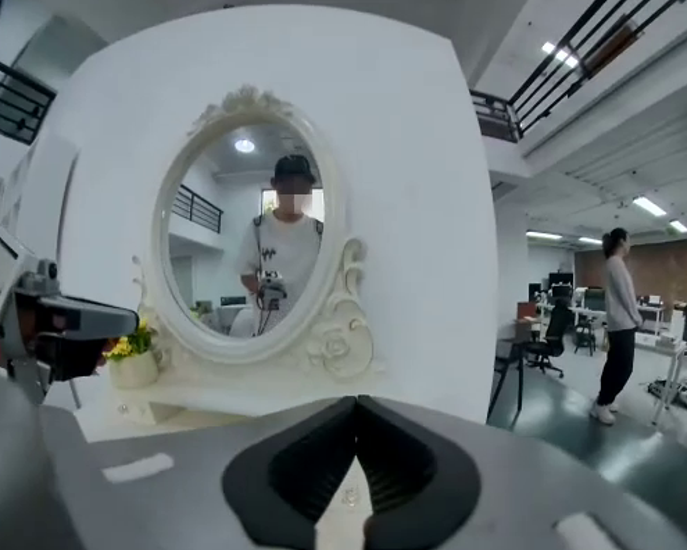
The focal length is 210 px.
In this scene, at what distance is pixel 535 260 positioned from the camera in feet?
10.17

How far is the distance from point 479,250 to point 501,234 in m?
3.39

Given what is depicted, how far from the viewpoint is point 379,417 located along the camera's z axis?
0.08 m

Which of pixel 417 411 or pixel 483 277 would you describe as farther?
pixel 483 277

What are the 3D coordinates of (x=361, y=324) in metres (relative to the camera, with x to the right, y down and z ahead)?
(0.038, 0.105, 0.437)

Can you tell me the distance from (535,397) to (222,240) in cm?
260.1

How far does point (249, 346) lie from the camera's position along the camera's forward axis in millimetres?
433

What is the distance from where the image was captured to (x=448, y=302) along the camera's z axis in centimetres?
46.4

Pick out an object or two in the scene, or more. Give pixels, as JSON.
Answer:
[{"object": "mirror", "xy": [268, 252]}]

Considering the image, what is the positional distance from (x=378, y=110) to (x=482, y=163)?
0.32m

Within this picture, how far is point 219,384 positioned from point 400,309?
478 millimetres

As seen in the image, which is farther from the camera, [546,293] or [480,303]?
[546,293]

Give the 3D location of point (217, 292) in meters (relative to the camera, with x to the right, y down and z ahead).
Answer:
(-0.325, 0.040, 0.495)

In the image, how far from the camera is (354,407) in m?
0.09

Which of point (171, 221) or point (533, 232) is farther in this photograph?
point (533, 232)

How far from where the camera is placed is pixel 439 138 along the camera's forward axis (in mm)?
483

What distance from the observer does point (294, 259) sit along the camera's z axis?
488mm

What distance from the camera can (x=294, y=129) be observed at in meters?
0.45
